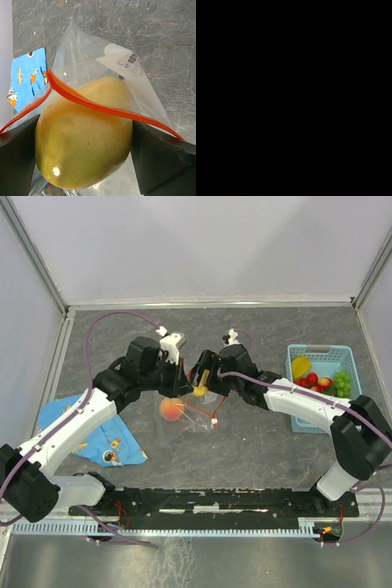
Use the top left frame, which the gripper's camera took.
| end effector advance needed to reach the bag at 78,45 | 20.6cm. |
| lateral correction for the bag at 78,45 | Left. |
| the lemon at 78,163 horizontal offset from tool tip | Left by 0.3cm. |
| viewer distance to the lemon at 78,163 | 9.3cm. |
